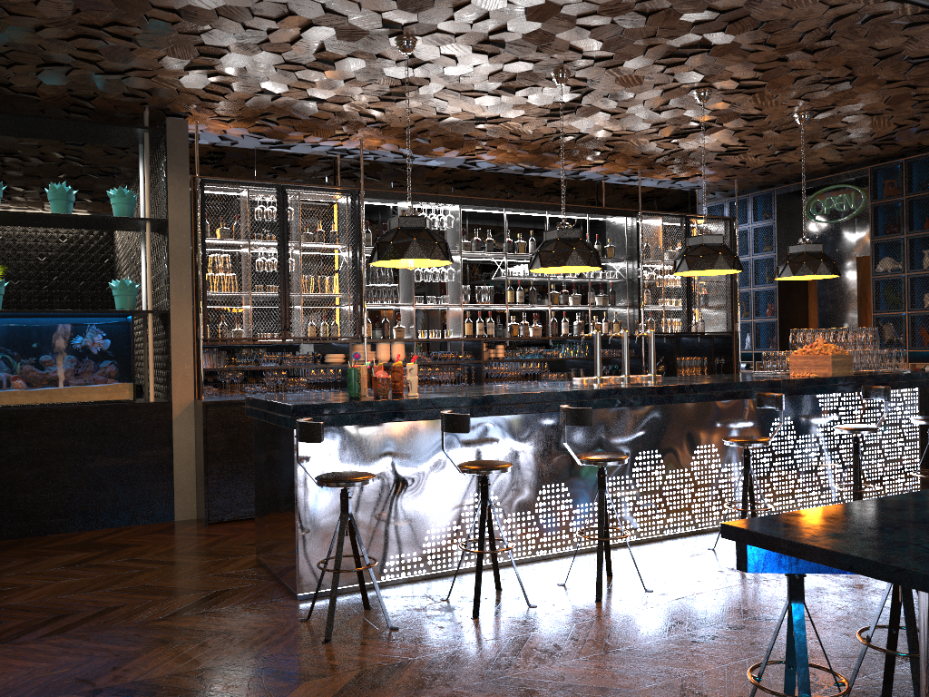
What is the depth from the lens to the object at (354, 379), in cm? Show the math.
Edge pixels: (354, 364), (354, 399)
Real size parallel to the image plane ≈ 22.6 cm
Size in the image = 399 − 364 = 35 px
Focal length ≈ 800 px
Depth = focal length × real size ÷ size in the image = 800 × 22.6 ÷ 35 = 516.6 cm
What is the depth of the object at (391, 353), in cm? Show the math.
Edge pixels: (376, 351), (405, 351)
Real size parallel to the image plane ≈ 30.2 cm
Size in the image = 405 − 376 = 29 px
Depth = focal length × real size ÷ size in the image = 800 × 30.2 ÷ 29 = 833.1 cm
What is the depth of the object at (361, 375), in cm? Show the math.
Edge pixels: (359, 354), (352, 399)
Real size parallel to the image plane ≈ 30.1 cm
Size in the image = √((359 − 352)² + (399 − 354)²) = 46 px
Depth = focal length × real size ÷ size in the image = 800 × 30.1 ÷ 46 = 523.5 cm
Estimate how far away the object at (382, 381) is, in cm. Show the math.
Edge pixels: (380, 364), (382, 399)
Real size parallel to the image plane ≈ 22.3 cm
Size in the image = √((382 − 380)² + (399 − 364)²) = 35 px
Depth = focal length × real size ÷ size in the image = 800 × 22.3 ÷ 35 = 509.7 cm
